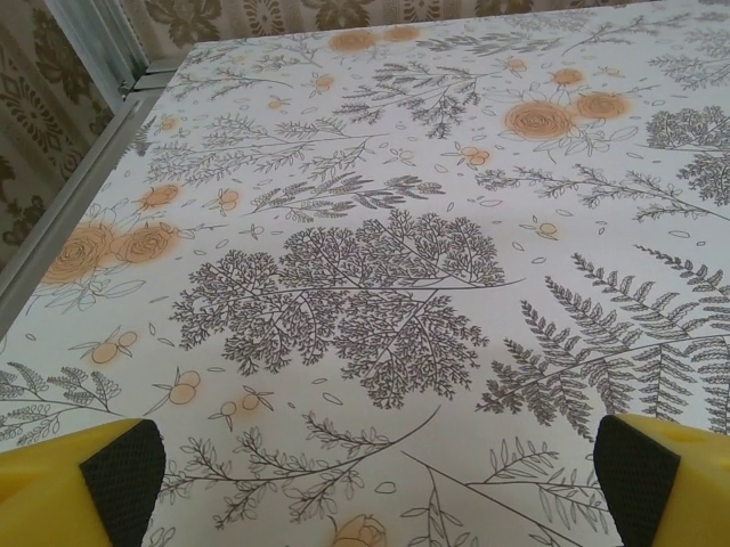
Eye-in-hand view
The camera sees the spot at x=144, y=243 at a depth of 10in.
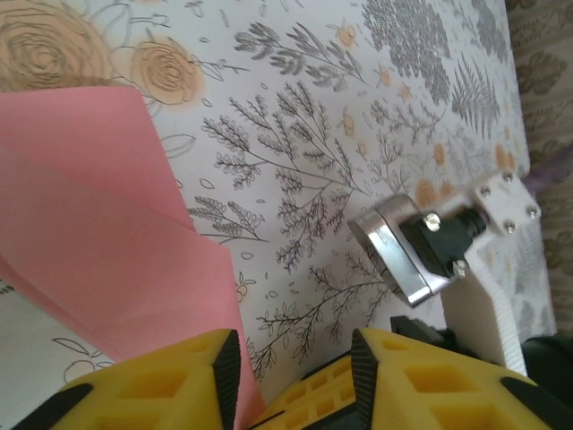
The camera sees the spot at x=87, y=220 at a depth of 5in.
